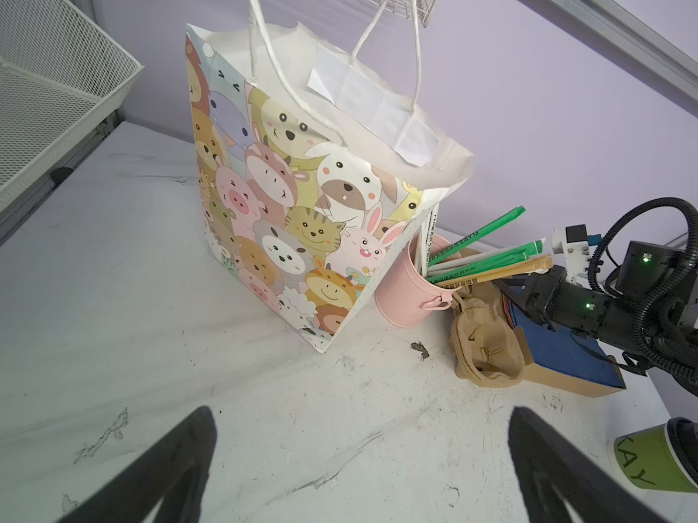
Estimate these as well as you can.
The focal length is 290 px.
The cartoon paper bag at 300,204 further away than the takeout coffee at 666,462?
No.
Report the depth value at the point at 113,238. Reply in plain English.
I'd estimate 391 millimeters.
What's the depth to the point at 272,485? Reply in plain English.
Around 307 millimeters.
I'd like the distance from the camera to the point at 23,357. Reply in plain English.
That's 301 millimeters.
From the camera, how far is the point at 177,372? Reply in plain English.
It's roughly 335 millimeters from the lens.
